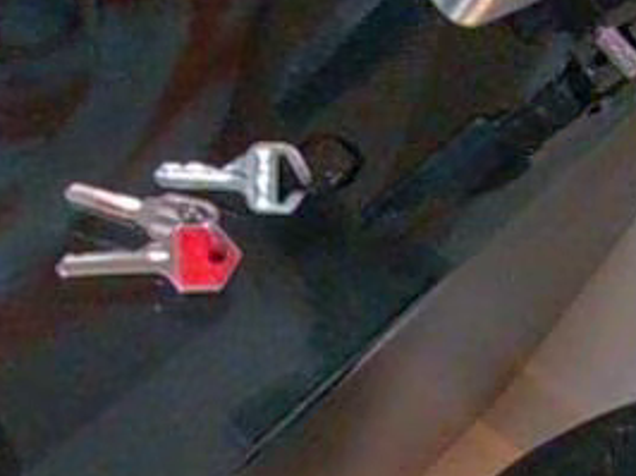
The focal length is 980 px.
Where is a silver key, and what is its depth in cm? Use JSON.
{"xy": [252, 178], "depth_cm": 28.0}
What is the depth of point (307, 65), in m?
0.31
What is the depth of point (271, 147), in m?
0.28
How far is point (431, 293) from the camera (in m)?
0.27
